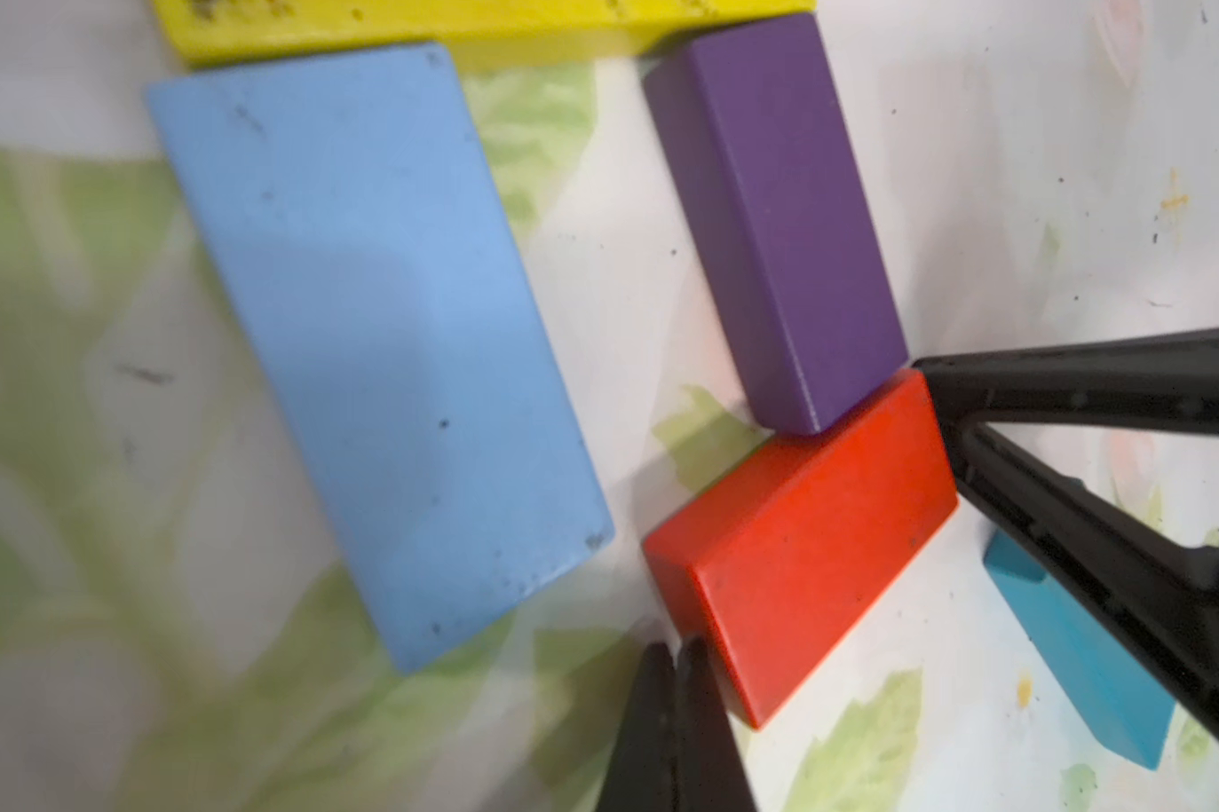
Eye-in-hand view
### Width of the red block located at (779, 555) please.
0.032m

### Any idea how wide the purple block located at (743, 100) is?
[A] 0.020m
[B] 0.031m
B

### Could you estimate how far the light blue block located at (329, 163) is from the camera?
[A] 0.063m
[B] 0.032m
A

